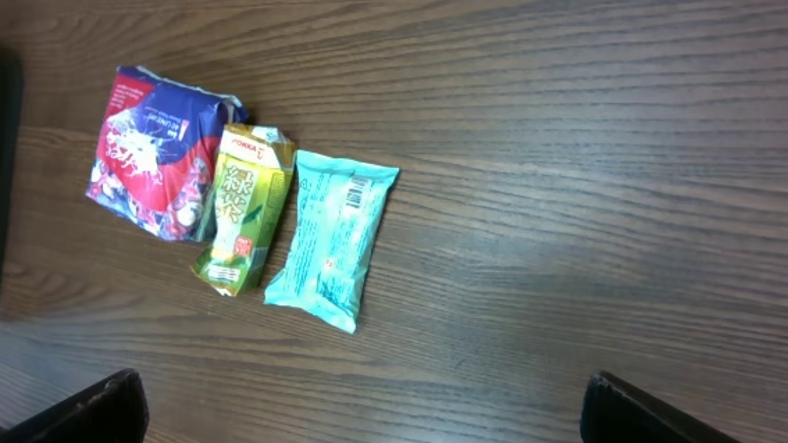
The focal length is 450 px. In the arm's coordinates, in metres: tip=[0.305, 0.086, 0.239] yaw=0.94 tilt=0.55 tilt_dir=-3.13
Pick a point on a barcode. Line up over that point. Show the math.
Barcode: pixel (357, 182)
Where the gripper would land: (481, 279)
Gap right in the image: about -0.091 m
Gap up in the image: about 0.072 m
Image right, in the arm's axes = (cos(yaw), sin(yaw)) = (cos(0.94), sin(0.94)) = (0.590, 0.808)
Image up, in the arm's axes = (-sin(yaw), cos(yaw)) = (-0.808, 0.590)
Move = gap right * image right + gap up * image up = -0.091 * (0.590, 0.808) + 0.072 * (-0.808, 0.590) = (-0.112, -0.031) m
Goal = tip + move = (0.305, 0.086) + (-0.112, -0.031) = (0.193, 0.055) m
Length of the move = sqrt((-0.112)^2 + (-0.031)^2) = 0.116 m
Lined up before the move (within 0.02 m)? 0.116 >= 0.02, so no
